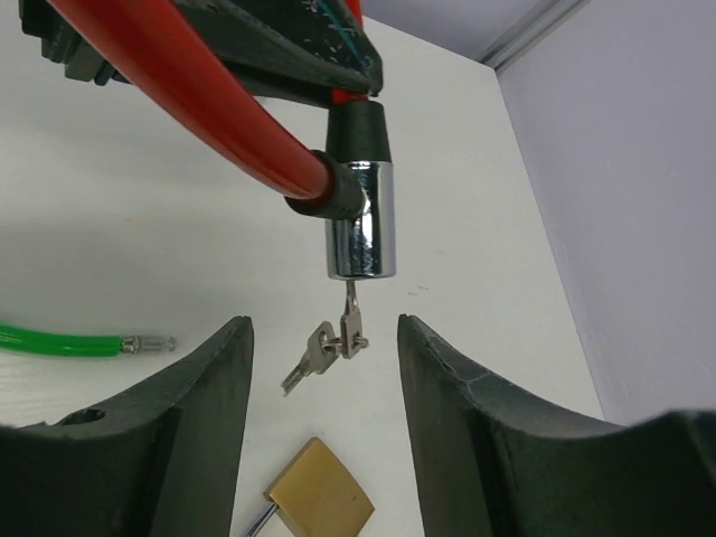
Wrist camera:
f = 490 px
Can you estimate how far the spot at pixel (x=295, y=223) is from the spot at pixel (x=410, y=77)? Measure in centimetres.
27.4

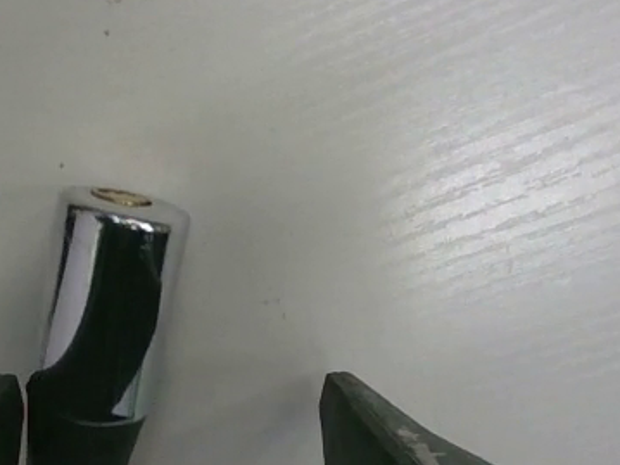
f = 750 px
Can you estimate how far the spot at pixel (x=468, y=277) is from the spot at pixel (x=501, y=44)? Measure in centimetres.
4.4

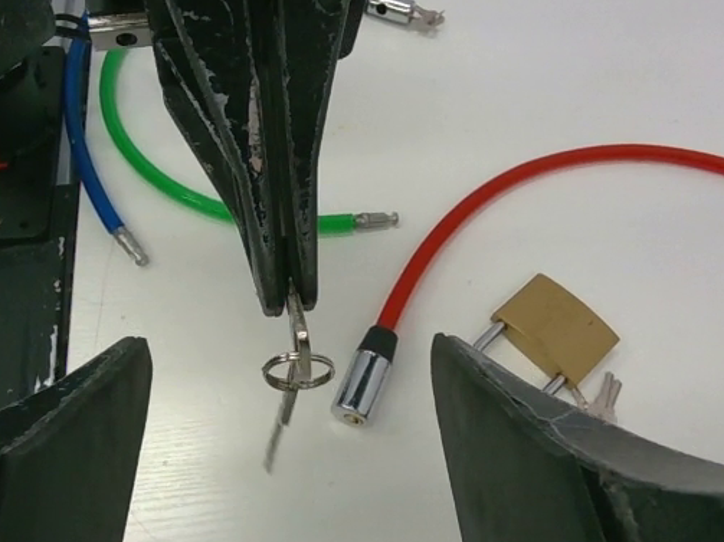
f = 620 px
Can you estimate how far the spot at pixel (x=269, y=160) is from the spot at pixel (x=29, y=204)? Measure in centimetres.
33.6

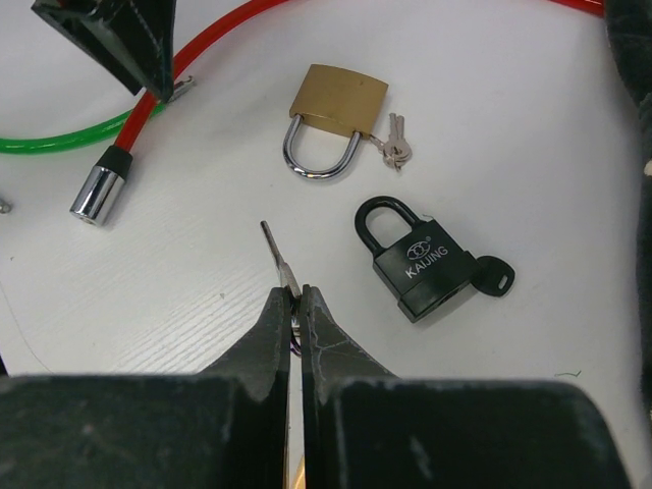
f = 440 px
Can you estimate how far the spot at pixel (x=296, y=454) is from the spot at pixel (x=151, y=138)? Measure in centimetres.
32.6

